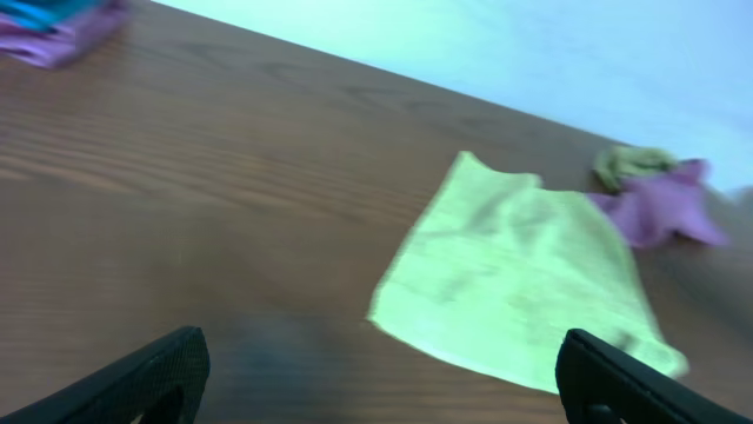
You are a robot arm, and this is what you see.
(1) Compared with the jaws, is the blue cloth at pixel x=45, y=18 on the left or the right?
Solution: left
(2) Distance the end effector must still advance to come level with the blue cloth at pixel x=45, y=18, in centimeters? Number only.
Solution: 28.4
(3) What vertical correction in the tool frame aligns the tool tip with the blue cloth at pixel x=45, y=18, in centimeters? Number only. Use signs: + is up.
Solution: 7.9
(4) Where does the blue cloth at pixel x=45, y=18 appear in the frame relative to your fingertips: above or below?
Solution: above
